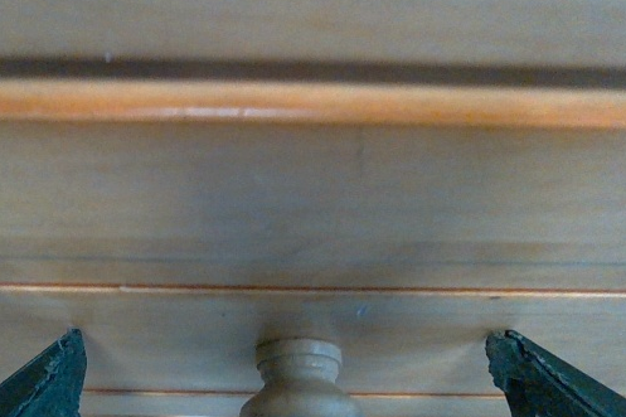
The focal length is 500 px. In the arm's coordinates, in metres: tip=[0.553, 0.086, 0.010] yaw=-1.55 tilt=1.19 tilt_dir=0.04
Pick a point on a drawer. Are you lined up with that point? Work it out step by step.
Drawer: pixel (151, 209)
Where the gripper would land if lowered vertically: (279, 341)
Gap right in the picture: about -0.018 m
Gap up in the picture: about -0.004 m
Picture right, in the arm's axes = (cos(yaw), sin(yaw)) = (cos(-1.55), sin(-1.55)) = (0.021, -1.000)
Picture up, in the arm's axes = (-sin(yaw), cos(yaw)) = (1.000, 0.021)
Move = gap right * picture right + gap up * picture up = -0.018 * (0.021, -1.000) + (-0.004) * (1.000, 0.021) = (-0.004, 0.018) m
New position = tip + move = (0.553, 0.086) + (-0.004, 0.018) = (0.549, 0.104) m
Distance to move = sqrt((-0.004)^2 + 0.018^2) = 0.018 m
Lined up (within 0.02 m)? 0.018 < 0.02, so yes
